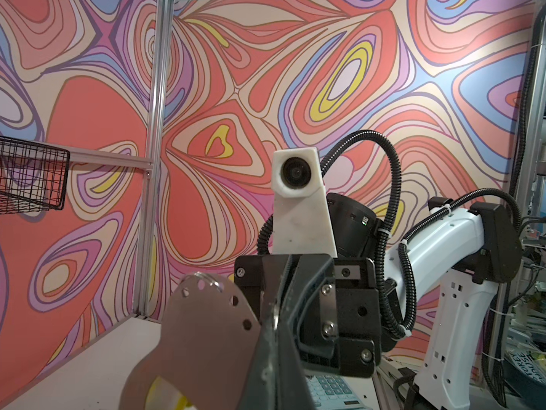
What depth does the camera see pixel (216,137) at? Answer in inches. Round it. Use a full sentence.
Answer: The distance from the camera to pixel (216,137) is 31 in.
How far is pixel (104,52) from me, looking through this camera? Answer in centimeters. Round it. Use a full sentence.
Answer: From where the picture was taken, pixel (104,52) is about 64 cm away.
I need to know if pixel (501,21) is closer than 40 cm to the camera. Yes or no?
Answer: No.
